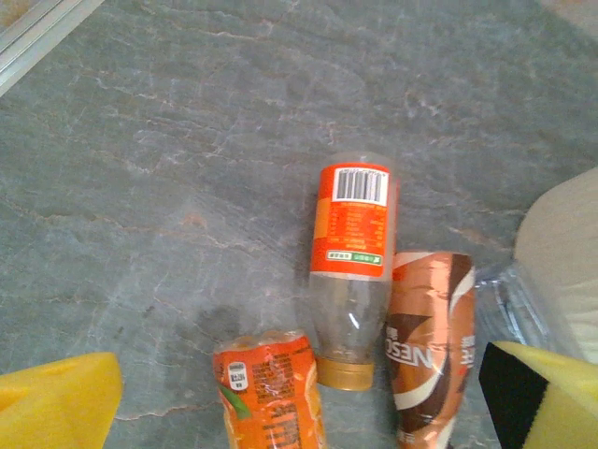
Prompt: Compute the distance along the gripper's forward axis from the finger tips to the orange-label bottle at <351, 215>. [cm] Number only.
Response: 15.3

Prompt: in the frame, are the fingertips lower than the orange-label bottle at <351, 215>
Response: yes

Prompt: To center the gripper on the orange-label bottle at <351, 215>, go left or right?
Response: right

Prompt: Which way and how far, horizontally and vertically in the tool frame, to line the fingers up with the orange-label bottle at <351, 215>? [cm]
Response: 3.4 to the right, 2.8 down

